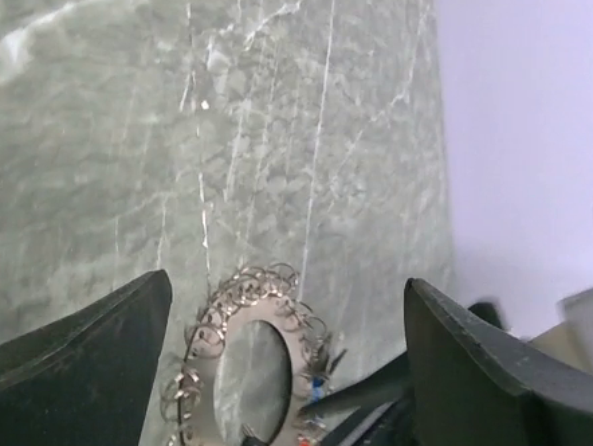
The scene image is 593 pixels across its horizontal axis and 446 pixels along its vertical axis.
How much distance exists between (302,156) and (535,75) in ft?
1.808

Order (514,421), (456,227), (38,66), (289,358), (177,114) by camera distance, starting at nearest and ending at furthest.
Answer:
(514,421), (38,66), (177,114), (289,358), (456,227)

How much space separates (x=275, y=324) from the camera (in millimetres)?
376

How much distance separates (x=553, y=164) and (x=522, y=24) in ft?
0.731

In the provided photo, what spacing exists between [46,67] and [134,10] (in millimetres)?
69

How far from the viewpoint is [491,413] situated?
0.078 meters

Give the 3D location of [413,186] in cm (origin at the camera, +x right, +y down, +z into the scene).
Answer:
(15.2, -4.8, 67.7)

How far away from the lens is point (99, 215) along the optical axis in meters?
0.253

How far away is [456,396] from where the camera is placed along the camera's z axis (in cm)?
9.6

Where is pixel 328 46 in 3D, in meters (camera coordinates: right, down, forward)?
(0.029, -0.162, 0.481)

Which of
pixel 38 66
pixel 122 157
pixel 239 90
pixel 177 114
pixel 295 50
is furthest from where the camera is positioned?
pixel 295 50

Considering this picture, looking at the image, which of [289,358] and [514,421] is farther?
[289,358]

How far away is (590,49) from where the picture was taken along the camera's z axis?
30.01 inches

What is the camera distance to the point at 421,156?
0.714 metres

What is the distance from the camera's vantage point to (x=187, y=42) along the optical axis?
0.314m

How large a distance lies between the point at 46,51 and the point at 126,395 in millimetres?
178

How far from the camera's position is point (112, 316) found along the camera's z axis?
0.354 feet

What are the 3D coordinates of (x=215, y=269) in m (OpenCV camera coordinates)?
(-0.050, 0.028, 0.325)

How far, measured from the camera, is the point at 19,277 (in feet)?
0.709

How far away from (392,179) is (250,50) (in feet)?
0.936

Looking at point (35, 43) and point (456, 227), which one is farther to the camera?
point (456, 227)

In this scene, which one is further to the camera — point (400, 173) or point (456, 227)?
point (456, 227)

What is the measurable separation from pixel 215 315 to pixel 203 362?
29 mm
